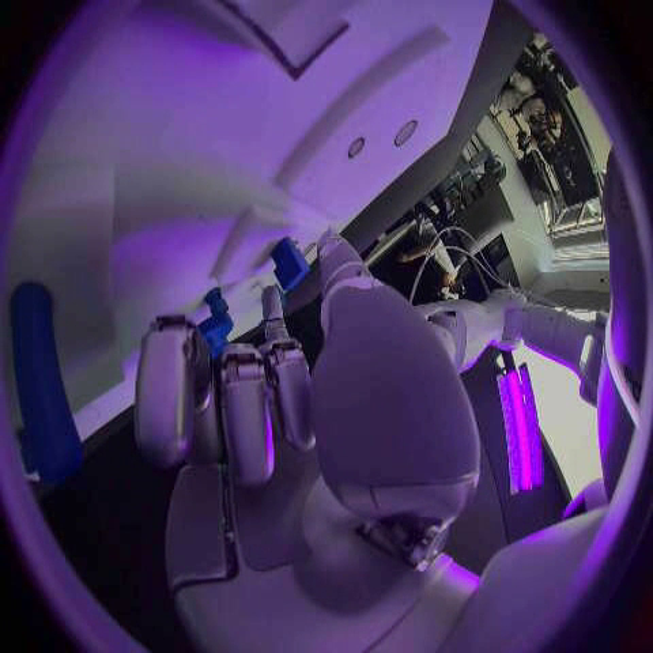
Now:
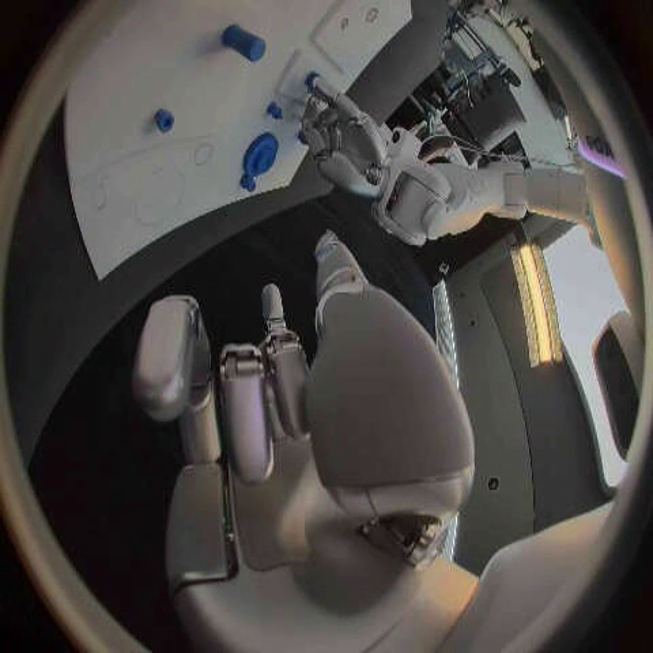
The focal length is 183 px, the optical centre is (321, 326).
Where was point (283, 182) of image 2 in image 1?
[249, 327]
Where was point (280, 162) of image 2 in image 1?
[242, 320]
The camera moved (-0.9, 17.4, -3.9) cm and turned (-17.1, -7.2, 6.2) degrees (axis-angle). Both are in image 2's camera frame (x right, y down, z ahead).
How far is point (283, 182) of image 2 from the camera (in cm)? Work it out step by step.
In image 1: (249, 327)
Lens distortion: too large to triangulate
Depth by eye ≈ 35.3 cm
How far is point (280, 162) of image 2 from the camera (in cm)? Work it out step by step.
In image 1: (242, 320)
Lens distortion: too large to triangulate
Depth by eye ≈ 28.4 cm
